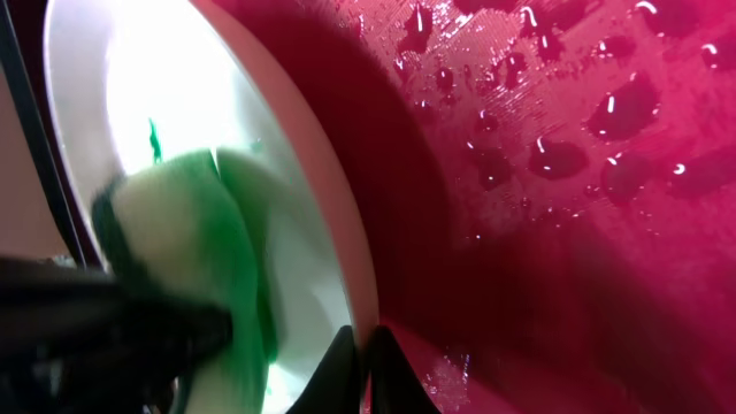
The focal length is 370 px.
Out of point (562,358) and point (453,375), which one is the farther away? -> Out of point (562,358) and point (453,375), the one further from the camera is point (453,375).
what depth is point (468,113) at -> The estimated depth of point (468,113) from the camera is 7.2 cm.
Please identify which of point (529,119) and point (263,23) is nearest the camera. -> Between point (263,23) and point (529,119), the nearer to the camera turns out to be point (529,119).
What's the distance from my viewpoint to point (447,243)? -> From where the picture was taken, point (447,243) is about 8.3 cm away.
Under 20 cm from the camera, point (396,54)? Return a boolean. -> True
Please determine how far apart point (529,119) and point (447,243) are. -> The 3D distance between point (529,119) and point (447,243) comes to 3.2 cm.
